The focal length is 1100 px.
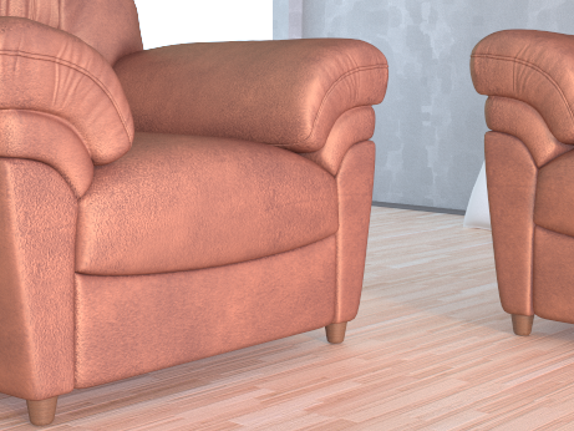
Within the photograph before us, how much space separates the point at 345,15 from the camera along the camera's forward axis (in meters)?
4.82

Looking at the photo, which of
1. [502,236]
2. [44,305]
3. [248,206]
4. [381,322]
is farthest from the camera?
[381,322]

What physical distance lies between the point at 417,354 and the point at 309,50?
639mm

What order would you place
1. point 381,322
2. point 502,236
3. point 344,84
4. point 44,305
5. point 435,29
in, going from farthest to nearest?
point 435,29 > point 381,322 > point 502,236 > point 344,84 > point 44,305

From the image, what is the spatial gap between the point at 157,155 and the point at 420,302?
1039mm

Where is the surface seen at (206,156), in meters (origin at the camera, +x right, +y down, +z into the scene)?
(-0.14, -0.10, 1.93)

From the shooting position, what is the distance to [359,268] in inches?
89.1

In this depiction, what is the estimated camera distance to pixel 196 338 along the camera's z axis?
1.94m

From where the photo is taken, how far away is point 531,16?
13.7 ft

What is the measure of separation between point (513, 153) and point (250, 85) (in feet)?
1.86

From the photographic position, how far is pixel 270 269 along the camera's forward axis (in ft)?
6.80

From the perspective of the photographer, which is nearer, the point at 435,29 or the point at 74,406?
the point at 74,406

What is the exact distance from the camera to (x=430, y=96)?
4.54 meters

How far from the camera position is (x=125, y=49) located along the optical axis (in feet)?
8.48

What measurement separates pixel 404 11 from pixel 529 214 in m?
2.48

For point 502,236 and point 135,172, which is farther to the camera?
point 502,236

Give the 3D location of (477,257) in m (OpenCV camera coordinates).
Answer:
(0.59, 0.13, 3.39)

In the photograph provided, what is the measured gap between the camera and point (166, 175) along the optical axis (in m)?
1.85

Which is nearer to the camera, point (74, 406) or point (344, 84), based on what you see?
point (74, 406)

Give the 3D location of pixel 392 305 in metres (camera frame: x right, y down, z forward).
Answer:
(0.26, 0.22, 2.66)

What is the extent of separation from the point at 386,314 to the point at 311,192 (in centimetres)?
56

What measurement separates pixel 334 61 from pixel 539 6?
88.3 inches

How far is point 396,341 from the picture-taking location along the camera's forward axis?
2.30 meters
